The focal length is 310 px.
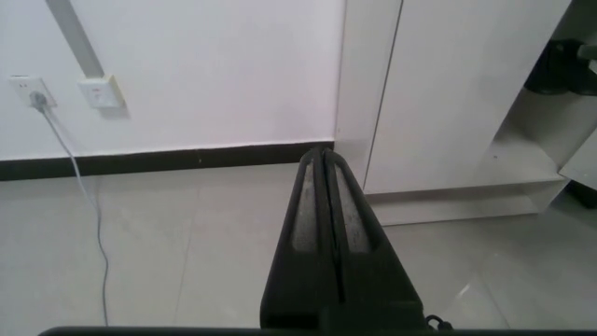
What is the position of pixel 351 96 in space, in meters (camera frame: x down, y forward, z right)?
(-0.173, 0.692, 0.128)

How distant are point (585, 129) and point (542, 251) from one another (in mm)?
334

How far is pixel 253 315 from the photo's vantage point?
645mm

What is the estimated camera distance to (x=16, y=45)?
2.187 feet

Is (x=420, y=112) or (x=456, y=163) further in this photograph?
(x=456, y=163)

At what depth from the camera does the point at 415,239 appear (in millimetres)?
803

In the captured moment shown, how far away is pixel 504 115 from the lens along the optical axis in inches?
23.15

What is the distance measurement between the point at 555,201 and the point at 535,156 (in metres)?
0.216

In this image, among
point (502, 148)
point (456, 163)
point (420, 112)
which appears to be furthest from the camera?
point (502, 148)

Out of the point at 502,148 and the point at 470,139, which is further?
the point at 502,148

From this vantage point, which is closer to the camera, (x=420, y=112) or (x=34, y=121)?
(x=420, y=112)

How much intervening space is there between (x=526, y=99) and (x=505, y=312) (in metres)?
0.567

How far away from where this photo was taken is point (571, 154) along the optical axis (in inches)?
27.95

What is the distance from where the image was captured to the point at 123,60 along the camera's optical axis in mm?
714

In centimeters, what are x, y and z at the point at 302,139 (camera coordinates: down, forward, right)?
(-9.9, 92.2, 2.1)

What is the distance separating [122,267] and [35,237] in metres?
0.268

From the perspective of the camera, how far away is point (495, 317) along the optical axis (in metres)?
0.672

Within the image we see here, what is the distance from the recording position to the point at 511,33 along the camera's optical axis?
18.68 inches

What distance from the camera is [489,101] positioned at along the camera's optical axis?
562mm

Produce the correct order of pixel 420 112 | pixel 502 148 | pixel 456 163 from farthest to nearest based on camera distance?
1. pixel 502 148
2. pixel 456 163
3. pixel 420 112

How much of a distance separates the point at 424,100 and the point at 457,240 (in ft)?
1.497

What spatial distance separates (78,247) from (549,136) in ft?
4.092

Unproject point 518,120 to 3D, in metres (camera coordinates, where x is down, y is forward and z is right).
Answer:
(-0.149, 0.864, 0.649)
